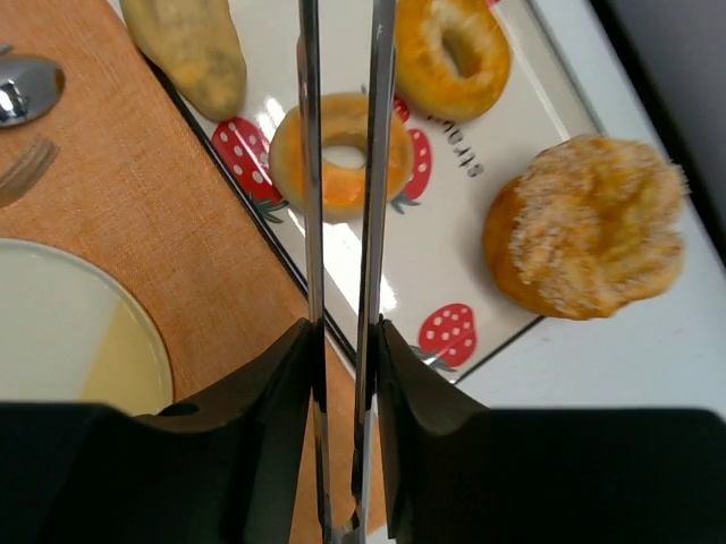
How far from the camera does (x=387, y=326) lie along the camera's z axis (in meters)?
0.134

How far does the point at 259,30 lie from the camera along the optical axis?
0.312m

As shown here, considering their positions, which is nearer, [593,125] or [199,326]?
[199,326]

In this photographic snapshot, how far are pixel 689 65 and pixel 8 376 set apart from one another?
55.0 centimetres

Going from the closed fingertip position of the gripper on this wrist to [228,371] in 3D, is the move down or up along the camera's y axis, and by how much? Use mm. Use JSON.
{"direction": "down", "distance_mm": 48}

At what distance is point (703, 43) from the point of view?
1.092 feet

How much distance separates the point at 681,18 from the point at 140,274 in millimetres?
441

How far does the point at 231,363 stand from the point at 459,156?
229 mm

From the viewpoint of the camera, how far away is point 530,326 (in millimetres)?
362

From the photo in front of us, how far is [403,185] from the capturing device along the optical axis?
11.89 inches

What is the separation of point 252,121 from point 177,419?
286mm

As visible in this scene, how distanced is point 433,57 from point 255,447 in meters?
0.295

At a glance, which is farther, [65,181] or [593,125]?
[593,125]

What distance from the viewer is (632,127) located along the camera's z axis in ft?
1.218

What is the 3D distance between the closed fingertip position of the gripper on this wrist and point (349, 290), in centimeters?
18.4

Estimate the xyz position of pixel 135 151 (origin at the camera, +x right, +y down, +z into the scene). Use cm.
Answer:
(-15.2, -8.5, 29.5)

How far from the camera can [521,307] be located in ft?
1.177

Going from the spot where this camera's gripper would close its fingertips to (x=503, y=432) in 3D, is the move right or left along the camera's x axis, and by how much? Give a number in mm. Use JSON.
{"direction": "right", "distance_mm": 17}

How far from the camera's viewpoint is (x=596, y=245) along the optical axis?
30.0 cm

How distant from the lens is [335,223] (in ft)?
1.065

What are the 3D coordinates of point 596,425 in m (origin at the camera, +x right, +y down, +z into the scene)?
(0.018, 0.011, 0.034)

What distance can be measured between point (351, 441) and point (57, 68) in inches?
12.54

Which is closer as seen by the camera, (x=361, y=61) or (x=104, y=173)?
(x=104, y=173)

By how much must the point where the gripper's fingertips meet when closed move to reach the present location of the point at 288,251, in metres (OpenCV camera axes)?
(-0.047, -0.036, 0.168)

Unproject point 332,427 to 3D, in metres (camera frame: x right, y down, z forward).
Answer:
(-0.022, 0.107, 0.317)
